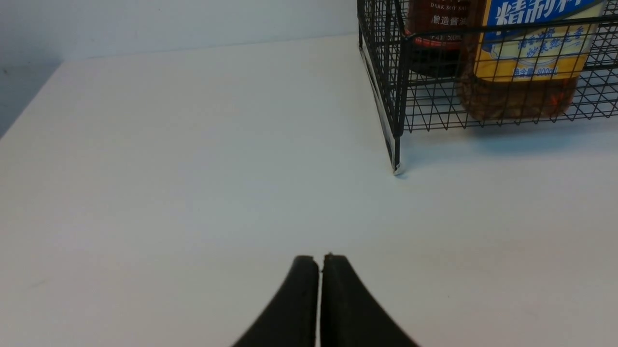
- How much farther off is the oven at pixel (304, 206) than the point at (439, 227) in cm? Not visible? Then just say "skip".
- skip
- Depth reading at the point at (385, 214) in cm?
- roughly 32.8 centimeters
- What is the distance between the point at (108, 221) and the point at (89, 160), measured point to point in cm?
- roughly 9.0 centimeters
- Is the camera closer to the point at (111, 23) than to the table at pixel (145, 144)? Write 1 for yes and 0 for no. Not visible? Then just say "skip".
- 0
